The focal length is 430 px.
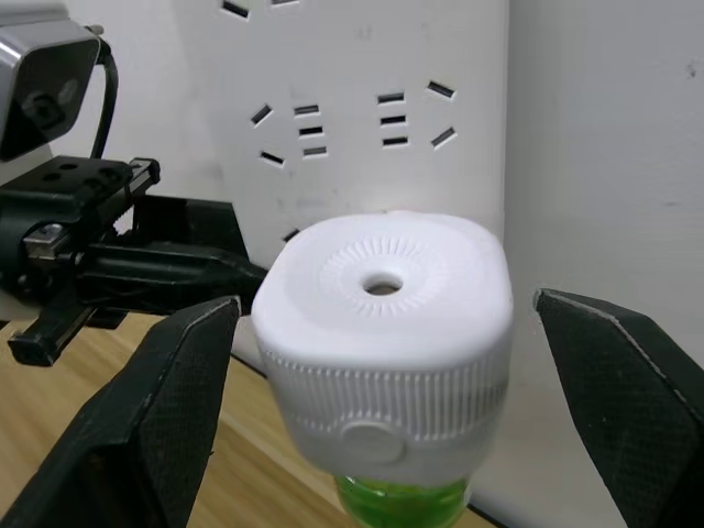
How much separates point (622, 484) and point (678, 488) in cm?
1.2

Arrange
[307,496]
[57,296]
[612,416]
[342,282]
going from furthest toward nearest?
[307,496]
[57,296]
[342,282]
[612,416]

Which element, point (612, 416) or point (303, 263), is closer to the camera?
point (612, 416)

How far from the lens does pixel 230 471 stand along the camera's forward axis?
38.8 centimetres

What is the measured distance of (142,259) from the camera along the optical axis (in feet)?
0.467

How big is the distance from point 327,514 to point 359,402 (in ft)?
1.060

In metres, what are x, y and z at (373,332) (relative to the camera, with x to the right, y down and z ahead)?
(0.004, 0.014, 0.084)

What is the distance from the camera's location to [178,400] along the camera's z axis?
0.227 feet

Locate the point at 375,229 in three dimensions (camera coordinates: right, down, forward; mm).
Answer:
(6, -8, 112)

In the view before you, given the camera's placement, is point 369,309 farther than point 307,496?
No

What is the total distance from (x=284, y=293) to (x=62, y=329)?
0.088 metres

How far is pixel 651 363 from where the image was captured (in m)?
0.066

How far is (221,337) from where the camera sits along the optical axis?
0.087 m

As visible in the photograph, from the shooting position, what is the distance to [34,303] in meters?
0.139

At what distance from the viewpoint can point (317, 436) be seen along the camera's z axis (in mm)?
92

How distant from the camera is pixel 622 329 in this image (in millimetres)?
74

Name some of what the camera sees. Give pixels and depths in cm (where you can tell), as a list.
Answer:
- strip (352,99)
- heater (385,298): 9.4 cm
